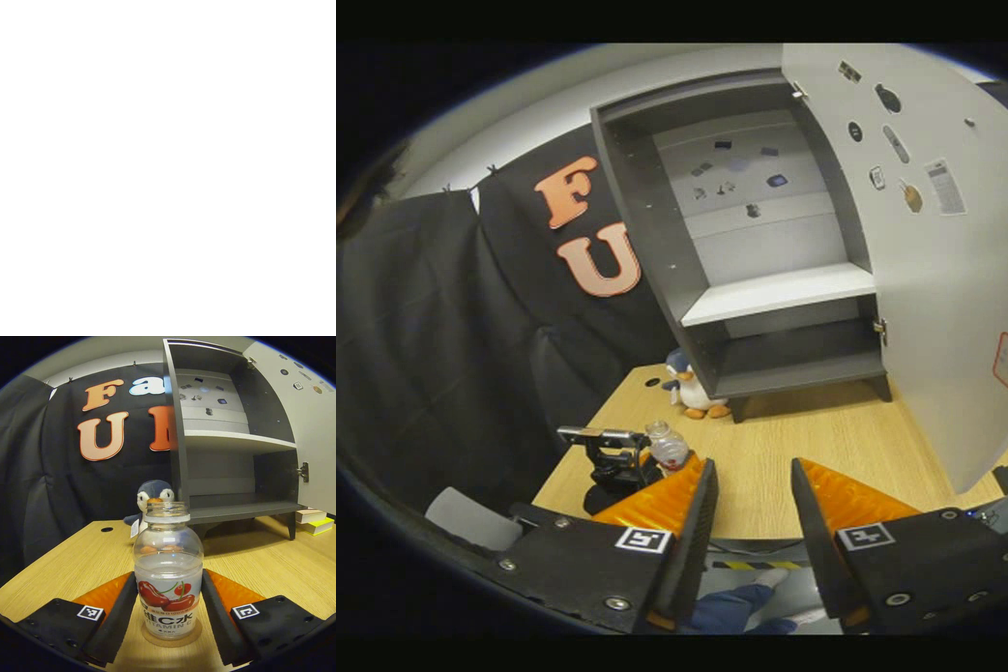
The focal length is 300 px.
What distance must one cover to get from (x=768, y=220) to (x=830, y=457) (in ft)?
2.275

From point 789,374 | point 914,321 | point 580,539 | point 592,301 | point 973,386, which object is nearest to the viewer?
point 580,539

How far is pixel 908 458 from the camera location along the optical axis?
354 mm

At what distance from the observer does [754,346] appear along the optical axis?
82.0cm

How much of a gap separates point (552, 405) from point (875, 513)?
1477mm

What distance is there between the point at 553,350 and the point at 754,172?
1.080m

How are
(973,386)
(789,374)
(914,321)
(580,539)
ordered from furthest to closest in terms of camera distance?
(789,374)
(914,321)
(973,386)
(580,539)

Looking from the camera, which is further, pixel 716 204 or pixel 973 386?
pixel 716 204

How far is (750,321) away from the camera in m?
0.891

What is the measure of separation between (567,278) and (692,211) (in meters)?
0.601

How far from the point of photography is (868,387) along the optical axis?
1.960 feet

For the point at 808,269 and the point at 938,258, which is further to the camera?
the point at 808,269

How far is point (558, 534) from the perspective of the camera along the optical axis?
0.217 feet

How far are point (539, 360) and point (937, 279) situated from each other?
53.59 inches

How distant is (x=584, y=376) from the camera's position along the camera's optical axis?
1296 millimetres

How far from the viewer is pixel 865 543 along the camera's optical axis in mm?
46

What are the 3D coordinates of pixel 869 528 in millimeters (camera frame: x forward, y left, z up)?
(52, -54, -66)

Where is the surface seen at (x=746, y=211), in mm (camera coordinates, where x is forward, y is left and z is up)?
(725, -181, 399)

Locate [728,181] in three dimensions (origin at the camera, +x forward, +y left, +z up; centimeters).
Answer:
(69.1, -12.2, 49.4)

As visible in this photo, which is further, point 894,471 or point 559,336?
point 559,336

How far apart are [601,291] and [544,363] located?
0.463 meters

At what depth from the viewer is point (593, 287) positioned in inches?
44.00

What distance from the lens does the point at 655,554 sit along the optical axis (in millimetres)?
59
